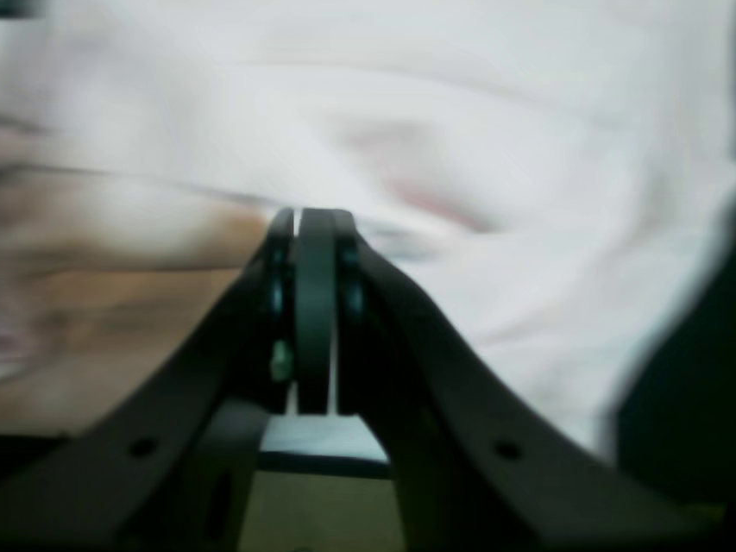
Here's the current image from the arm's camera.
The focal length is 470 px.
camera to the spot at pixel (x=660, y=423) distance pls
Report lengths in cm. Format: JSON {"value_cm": 21.5}
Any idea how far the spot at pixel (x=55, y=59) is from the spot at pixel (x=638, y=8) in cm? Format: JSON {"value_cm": 20.2}
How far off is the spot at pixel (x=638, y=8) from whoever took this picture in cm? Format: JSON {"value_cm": 17.5}
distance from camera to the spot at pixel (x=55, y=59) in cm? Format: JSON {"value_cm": 15.1}
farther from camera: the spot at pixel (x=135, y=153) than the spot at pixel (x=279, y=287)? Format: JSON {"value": true}
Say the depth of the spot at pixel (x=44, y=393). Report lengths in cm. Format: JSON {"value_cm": 17.1}
